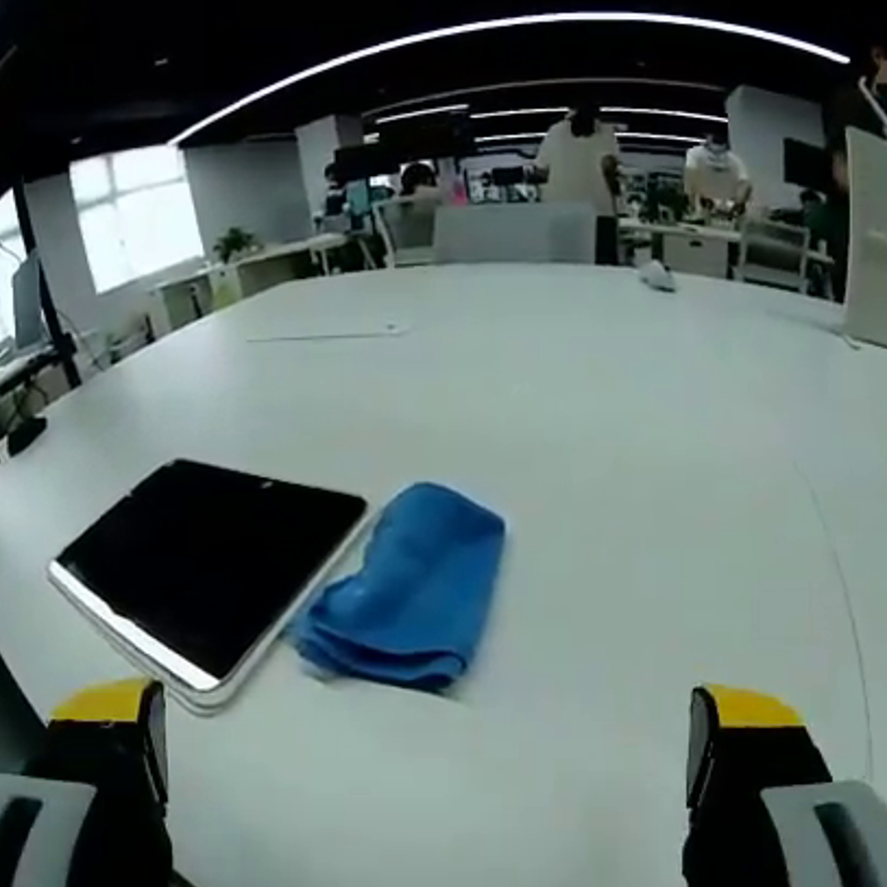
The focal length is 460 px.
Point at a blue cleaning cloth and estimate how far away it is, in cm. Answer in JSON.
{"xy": [402, 622], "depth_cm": 19.1}
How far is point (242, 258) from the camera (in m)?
3.788
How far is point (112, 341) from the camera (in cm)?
397.8
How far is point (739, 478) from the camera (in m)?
0.255
